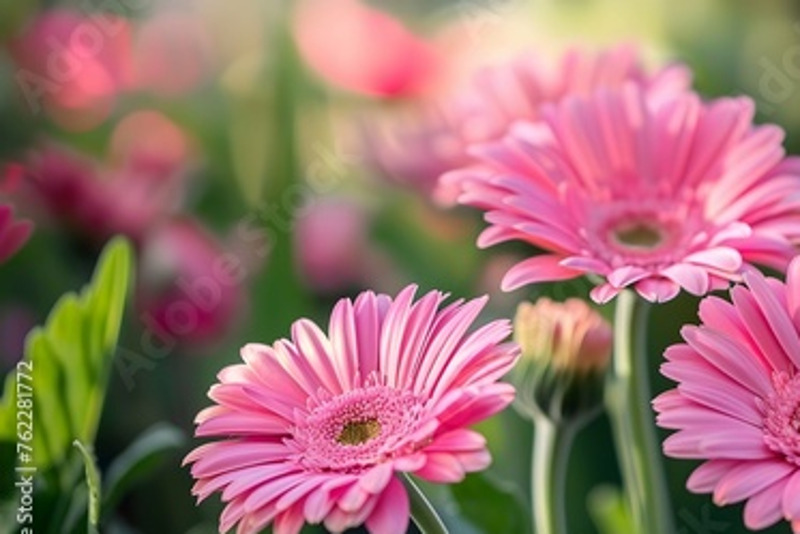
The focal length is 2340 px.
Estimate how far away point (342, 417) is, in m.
0.576
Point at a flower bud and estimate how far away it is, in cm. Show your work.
Pixel: (560, 357)
Edge pixels: (560, 303), (560, 419)
Span in the image = 419 − 303 = 116 px
True span ≈ 3.5 cm
Depth = focal length × true span ÷ span in the image = 2340 × 3.5 ÷ 116 = 70.6 cm
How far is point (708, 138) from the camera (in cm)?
66.2
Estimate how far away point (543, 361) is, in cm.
69.6
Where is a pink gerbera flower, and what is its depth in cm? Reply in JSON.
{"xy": [642, 191], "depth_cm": 67.1}
